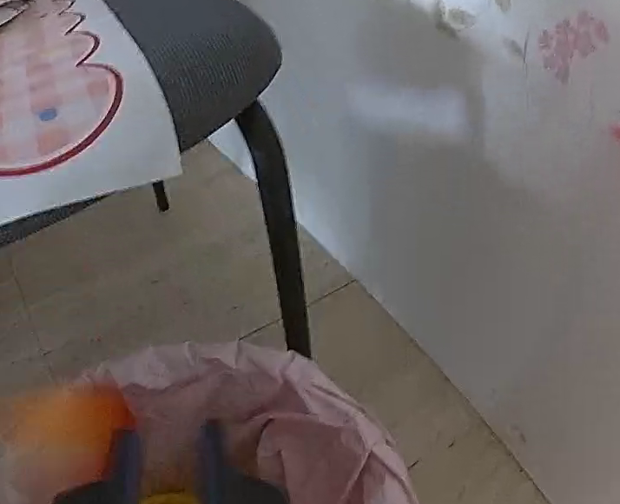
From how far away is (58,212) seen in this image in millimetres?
225

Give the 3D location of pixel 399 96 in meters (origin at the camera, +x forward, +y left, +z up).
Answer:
(0.566, -0.103, 0.168)

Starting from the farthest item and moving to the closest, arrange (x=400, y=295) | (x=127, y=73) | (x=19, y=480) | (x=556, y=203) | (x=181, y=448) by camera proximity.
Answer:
1. (x=400, y=295)
2. (x=556, y=203)
3. (x=181, y=448)
4. (x=19, y=480)
5. (x=127, y=73)

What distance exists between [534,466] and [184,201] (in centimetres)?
69.3

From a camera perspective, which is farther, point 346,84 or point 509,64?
point 346,84

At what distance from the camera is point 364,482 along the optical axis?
31.0 centimetres

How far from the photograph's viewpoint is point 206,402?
37.6cm

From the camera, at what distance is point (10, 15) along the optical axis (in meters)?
0.379

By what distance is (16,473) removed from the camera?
0.920 ft

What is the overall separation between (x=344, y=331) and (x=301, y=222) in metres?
0.216

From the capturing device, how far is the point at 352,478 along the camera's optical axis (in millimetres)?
319

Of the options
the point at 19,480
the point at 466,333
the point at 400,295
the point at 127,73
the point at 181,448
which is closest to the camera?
the point at 127,73

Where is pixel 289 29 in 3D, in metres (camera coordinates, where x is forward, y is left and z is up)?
(0.667, 0.013, 0.293)

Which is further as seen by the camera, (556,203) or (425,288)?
(425,288)

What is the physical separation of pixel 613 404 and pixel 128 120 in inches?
19.09

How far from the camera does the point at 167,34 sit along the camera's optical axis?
0.287 metres

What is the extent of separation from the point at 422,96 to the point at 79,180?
406mm

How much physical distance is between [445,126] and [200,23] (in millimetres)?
304

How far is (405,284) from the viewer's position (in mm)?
697

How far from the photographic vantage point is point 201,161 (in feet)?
3.282

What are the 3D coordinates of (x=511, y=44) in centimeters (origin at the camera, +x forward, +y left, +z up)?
(41.6, -18.3, 17.7)

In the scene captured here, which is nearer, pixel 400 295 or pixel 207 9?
pixel 207 9

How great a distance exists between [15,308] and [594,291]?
2.508 ft
